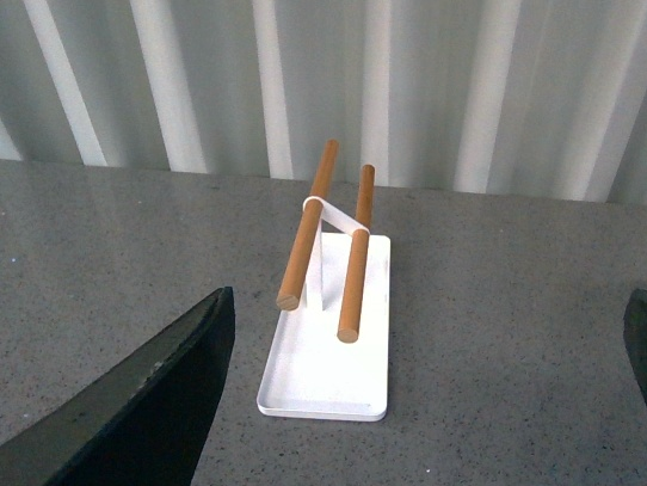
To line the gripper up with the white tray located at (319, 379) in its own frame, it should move 6.3cm left and 26.7cm down.
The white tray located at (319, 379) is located 34.4cm from the end effector's fingertips.
